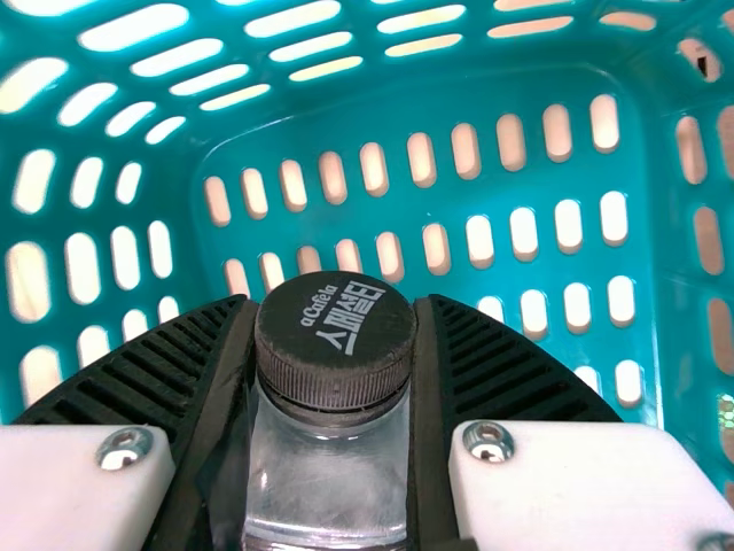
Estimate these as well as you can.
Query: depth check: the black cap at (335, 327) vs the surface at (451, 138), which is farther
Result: surface at (451, 138)
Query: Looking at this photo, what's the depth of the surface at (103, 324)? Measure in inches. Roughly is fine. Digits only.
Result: 6
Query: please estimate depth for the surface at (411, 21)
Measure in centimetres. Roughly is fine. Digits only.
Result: 13
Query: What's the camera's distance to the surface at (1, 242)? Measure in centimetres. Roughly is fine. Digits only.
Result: 12
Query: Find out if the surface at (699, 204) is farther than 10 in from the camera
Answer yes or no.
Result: No.
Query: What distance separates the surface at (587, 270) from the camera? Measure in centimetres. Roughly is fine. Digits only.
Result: 19
